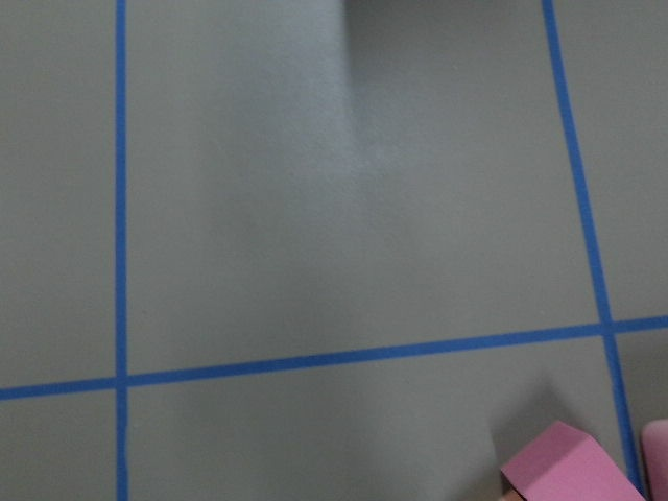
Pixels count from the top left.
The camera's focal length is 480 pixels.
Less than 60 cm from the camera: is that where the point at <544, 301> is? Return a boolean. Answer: true
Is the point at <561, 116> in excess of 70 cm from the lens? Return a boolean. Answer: false
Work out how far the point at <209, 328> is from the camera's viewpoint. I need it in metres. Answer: 0.408 m
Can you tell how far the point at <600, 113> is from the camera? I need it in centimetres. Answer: 41.6 cm
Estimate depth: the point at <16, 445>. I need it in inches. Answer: 15.8 in
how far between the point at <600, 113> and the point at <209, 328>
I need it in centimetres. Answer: 38.4 cm
